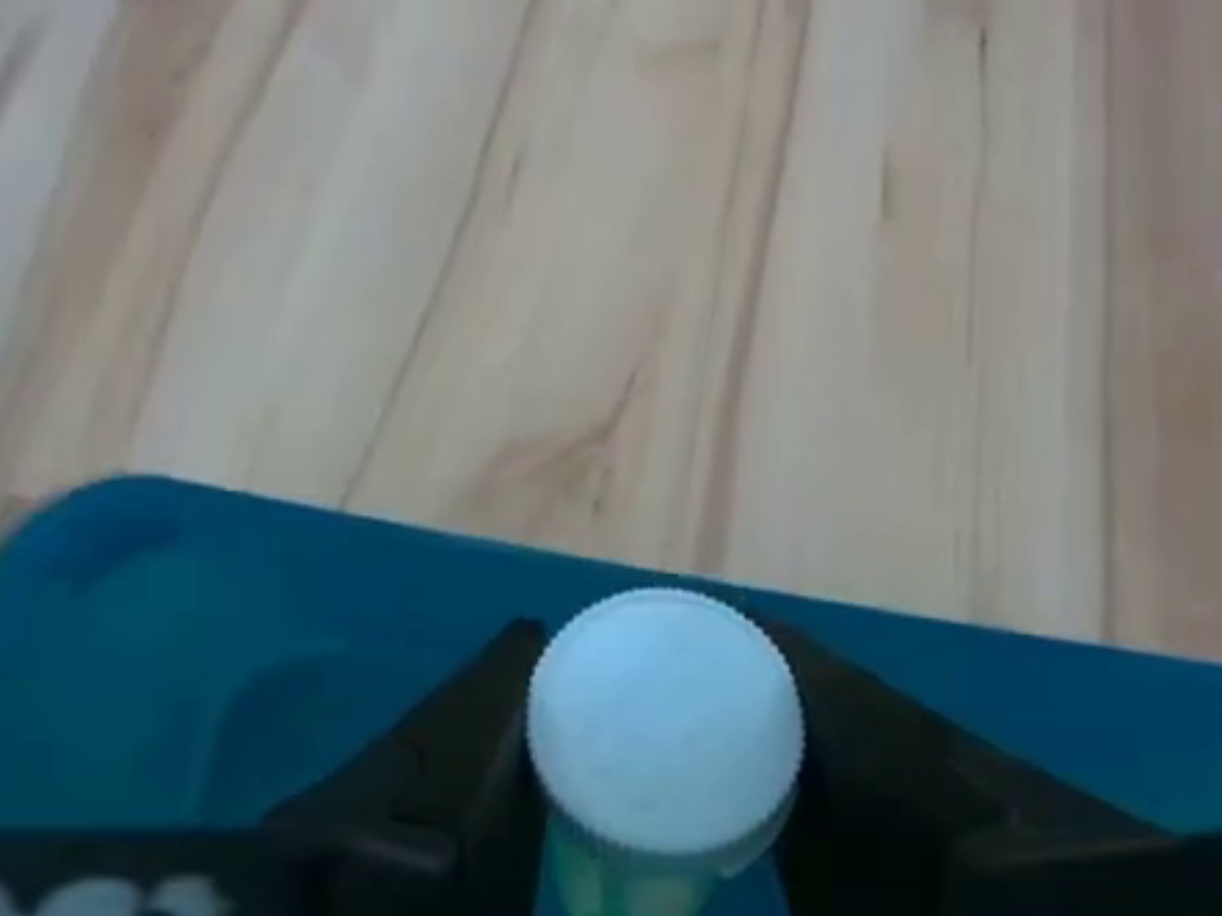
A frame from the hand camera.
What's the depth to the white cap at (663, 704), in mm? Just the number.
82
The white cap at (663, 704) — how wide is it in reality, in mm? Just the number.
25
